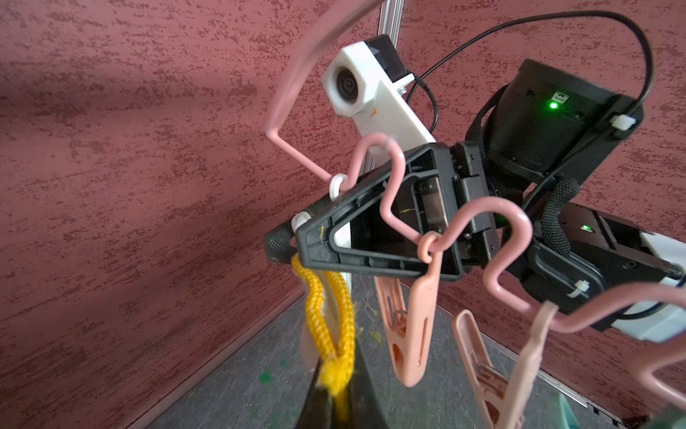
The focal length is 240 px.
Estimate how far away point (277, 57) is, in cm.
35.4
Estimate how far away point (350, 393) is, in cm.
6.8
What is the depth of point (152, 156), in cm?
27.6
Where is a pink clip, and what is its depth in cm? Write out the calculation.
Position in the image: (408, 326)
Edge pixels: (379, 303), (435, 311)
Size in the image = √((435 - 379)² + (311 - 303)²) = 57 px
Real size ≈ 2.9 cm
Distance = focal length · real size / size in the image = 240 · 2.9 / 57 = 12.2 cm
